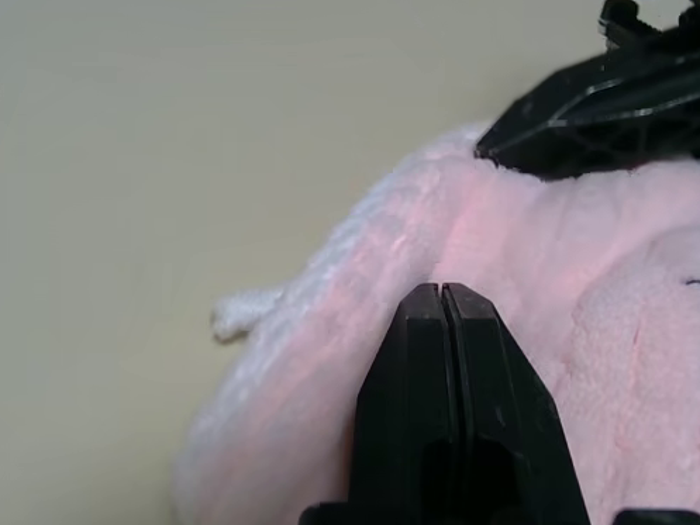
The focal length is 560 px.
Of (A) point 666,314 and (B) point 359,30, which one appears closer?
(A) point 666,314

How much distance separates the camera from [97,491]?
128 mm

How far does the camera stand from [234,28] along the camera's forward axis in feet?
0.94

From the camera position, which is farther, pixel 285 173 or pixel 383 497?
pixel 285 173

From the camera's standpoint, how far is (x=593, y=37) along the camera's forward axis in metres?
0.28

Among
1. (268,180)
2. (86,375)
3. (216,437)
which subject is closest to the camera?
(216,437)

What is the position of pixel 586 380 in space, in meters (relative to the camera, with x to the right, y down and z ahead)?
(0.046, 0.023, 0.107)

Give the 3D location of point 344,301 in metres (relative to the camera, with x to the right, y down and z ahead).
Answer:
(-0.001, 0.008, 0.115)

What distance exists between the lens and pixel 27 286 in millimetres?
169

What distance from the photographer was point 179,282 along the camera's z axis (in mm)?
169

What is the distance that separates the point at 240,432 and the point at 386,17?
258 millimetres

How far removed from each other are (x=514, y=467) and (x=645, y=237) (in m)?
0.09

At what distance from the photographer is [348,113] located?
0.23m

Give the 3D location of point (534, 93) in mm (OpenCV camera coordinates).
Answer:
(54, -50, 159)

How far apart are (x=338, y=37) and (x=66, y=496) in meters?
0.23

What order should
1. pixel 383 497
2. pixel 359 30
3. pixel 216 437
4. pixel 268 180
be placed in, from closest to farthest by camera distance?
pixel 383 497
pixel 216 437
pixel 268 180
pixel 359 30

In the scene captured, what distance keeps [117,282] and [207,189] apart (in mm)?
47

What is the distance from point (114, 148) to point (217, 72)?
0.07 meters

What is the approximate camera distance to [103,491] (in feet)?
0.42

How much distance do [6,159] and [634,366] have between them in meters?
0.22

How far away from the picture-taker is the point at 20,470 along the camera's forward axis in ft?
0.43

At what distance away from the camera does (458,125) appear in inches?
8.85

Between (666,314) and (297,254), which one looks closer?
(666,314)
